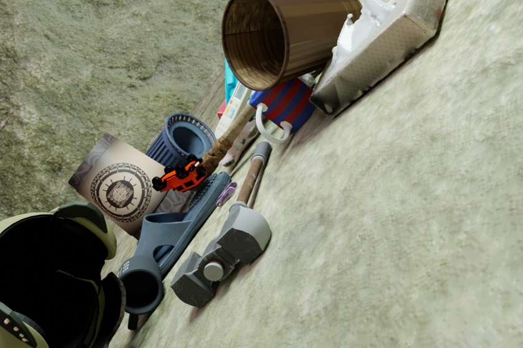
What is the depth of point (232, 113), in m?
1.016
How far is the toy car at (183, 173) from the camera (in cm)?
98.4
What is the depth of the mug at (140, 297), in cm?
89.0
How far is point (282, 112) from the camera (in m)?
0.798
